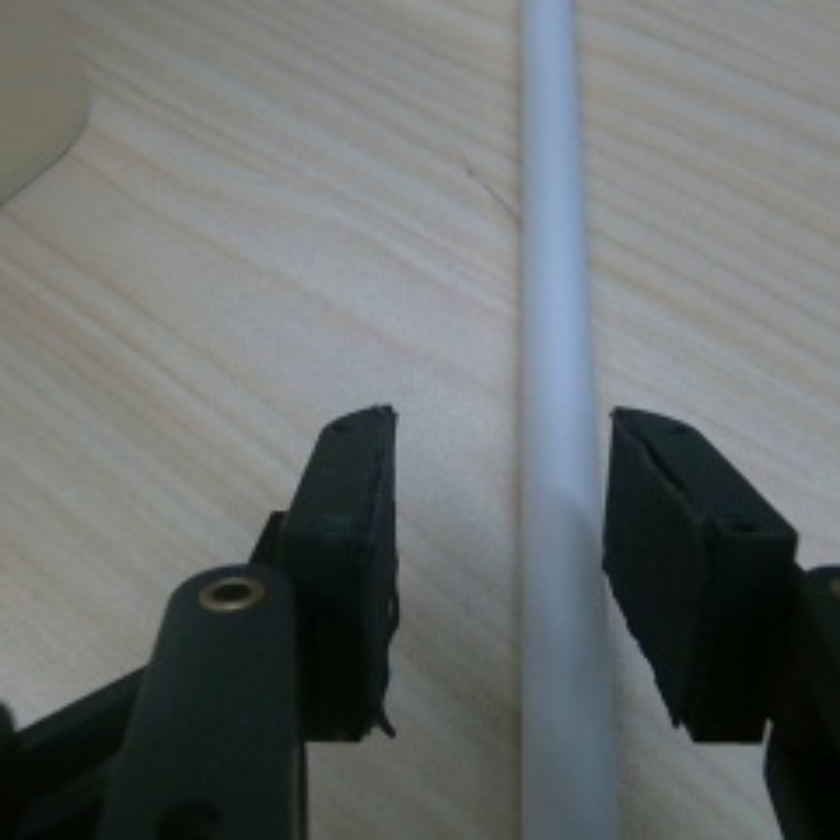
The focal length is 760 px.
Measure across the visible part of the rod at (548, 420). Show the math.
True span ~ 1.3 cm
Edges: (519, 421), (596, 419)
Span in pixels = sqrt((596 - 519)**2 + (421 - 419)**2) = 77 px
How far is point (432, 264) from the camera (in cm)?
14.9
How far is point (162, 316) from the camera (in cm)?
14.1
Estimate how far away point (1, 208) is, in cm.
15.2
